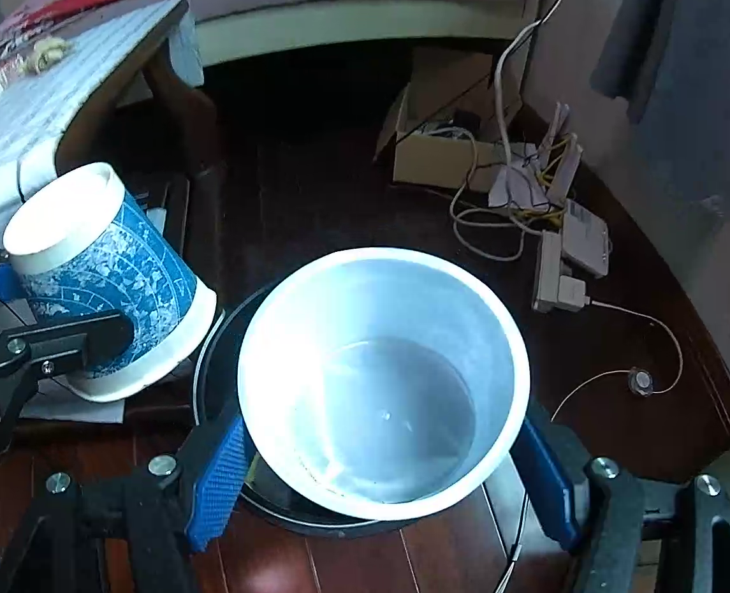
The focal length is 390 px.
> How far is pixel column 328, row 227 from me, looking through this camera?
Looks like 718 mm.
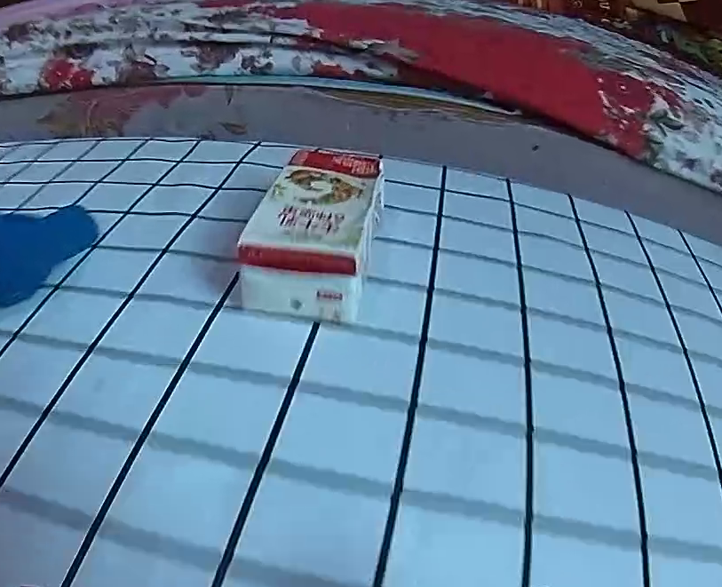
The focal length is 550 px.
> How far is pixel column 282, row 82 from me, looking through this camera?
Looks like 428 mm.
